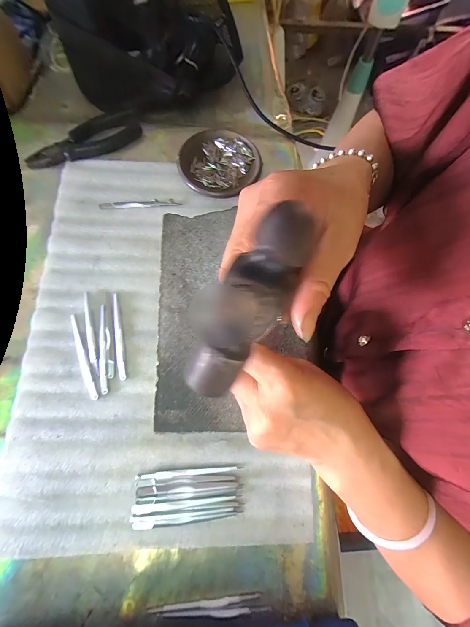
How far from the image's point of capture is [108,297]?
0.328 metres

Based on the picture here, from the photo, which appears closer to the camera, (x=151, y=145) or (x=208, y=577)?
(x=208, y=577)

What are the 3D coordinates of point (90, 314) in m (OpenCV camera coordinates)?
(-0.174, 0.002, 0.322)

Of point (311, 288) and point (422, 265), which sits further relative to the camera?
point (422, 265)

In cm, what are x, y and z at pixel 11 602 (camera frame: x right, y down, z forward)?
(-20.8, 26.8, 24.9)

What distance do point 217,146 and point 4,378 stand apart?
0.403m

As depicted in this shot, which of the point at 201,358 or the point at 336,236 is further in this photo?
the point at 201,358

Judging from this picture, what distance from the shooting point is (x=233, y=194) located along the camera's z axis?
36.3 centimetres

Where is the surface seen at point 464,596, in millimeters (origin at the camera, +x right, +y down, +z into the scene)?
(169, 208, 198)

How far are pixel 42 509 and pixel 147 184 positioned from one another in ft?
1.297

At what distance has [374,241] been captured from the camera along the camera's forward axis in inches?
8.98

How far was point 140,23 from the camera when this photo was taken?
1.348 feet

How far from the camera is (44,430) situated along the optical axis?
11.21 inches

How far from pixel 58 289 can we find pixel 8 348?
0.286ft

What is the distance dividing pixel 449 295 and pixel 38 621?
0.446 m

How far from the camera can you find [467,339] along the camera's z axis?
0.537ft

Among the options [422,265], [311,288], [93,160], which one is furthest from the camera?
[93,160]

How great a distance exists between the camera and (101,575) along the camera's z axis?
259 millimetres

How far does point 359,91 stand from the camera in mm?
705

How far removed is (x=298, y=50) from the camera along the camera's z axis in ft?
4.155

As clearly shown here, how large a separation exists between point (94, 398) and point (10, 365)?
0.349 feet

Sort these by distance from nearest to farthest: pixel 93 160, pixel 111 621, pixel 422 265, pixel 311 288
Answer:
pixel 311 288 < pixel 422 265 < pixel 111 621 < pixel 93 160

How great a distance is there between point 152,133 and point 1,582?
55.1 centimetres
